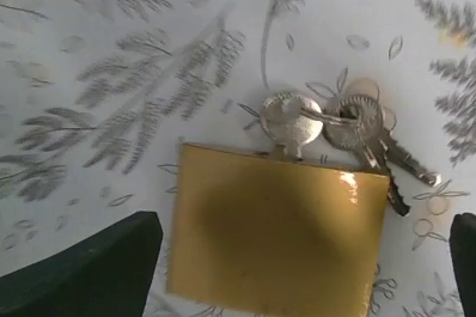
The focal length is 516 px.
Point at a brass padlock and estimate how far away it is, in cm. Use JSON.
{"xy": [276, 233], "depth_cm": 17.1}
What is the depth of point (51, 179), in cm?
18.7
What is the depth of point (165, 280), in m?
0.187
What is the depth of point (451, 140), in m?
0.174
